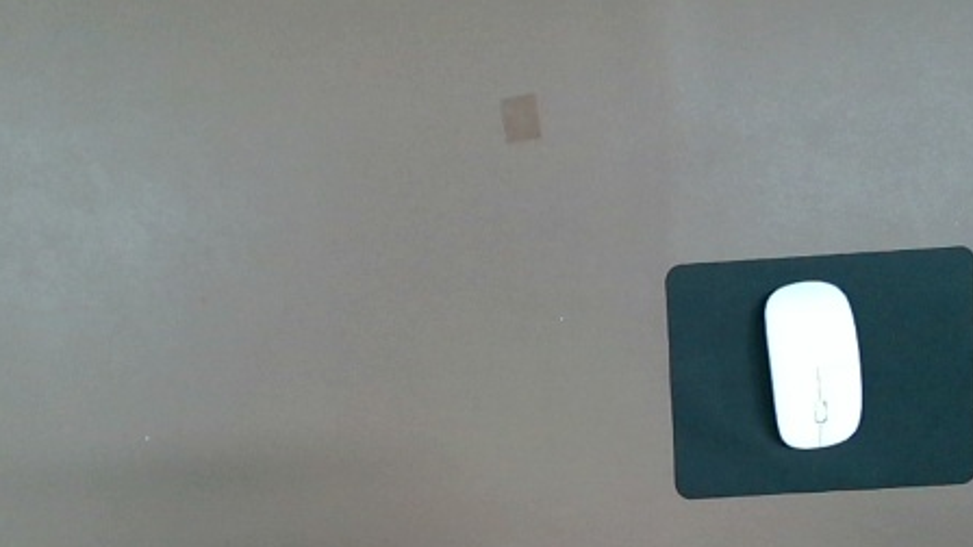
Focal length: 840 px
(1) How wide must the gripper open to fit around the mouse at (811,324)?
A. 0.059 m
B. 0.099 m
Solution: A
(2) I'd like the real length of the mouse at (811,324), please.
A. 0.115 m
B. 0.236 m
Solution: A
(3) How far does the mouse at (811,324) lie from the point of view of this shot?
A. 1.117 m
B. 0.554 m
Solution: B
